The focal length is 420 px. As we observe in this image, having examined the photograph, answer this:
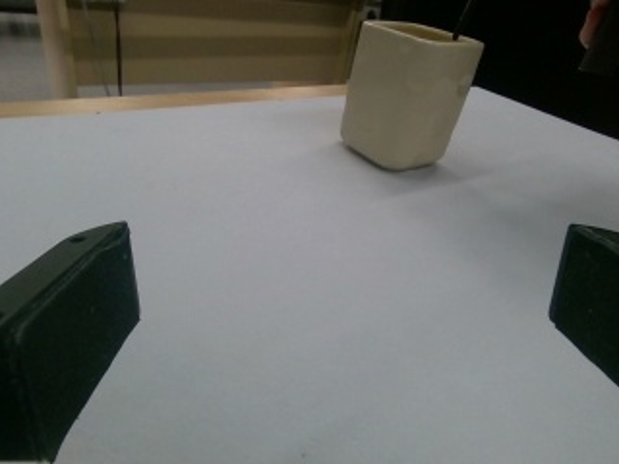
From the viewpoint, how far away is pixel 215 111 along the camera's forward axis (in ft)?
1.392

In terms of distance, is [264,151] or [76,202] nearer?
[76,202]

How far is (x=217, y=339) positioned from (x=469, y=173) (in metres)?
0.302

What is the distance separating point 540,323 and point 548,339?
12 millimetres

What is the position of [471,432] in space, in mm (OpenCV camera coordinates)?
(67, 83, 174)

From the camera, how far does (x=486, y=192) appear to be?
0.369 meters

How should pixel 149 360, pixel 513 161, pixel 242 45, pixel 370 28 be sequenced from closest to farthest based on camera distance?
1. pixel 149 360
2. pixel 370 28
3. pixel 513 161
4. pixel 242 45

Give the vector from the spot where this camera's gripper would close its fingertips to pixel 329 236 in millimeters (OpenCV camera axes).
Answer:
(6, 1, 161)

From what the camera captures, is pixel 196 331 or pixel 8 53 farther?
pixel 8 53

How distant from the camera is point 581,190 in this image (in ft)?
1.332

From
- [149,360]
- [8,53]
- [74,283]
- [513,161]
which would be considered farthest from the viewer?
[8,53]

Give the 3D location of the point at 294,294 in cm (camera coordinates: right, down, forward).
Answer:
(-0.8, 3.3, 22.1)

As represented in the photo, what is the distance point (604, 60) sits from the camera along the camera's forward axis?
30.9cm

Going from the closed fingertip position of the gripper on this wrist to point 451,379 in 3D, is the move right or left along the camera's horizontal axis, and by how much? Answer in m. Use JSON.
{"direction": "right", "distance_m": 0.058}

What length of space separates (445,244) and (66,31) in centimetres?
148.0

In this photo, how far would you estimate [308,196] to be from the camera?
31.0cm

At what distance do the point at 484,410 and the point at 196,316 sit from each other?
13.6 cm

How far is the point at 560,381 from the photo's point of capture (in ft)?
0.670

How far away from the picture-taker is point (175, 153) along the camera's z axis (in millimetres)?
331

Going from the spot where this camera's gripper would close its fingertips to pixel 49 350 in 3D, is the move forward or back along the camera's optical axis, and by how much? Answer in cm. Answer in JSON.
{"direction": "back", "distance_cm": 5.0}

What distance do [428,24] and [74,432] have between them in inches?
64.05

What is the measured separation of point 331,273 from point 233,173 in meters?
0.127

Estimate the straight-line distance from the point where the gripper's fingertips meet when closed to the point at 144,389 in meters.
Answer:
0.107

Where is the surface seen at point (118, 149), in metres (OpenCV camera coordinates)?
(-0.147, -0.064, 0.320)

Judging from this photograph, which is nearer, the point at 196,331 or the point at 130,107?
the point at 196,331

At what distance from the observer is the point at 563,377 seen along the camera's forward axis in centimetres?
20.7

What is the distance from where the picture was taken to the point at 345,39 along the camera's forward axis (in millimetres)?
1893
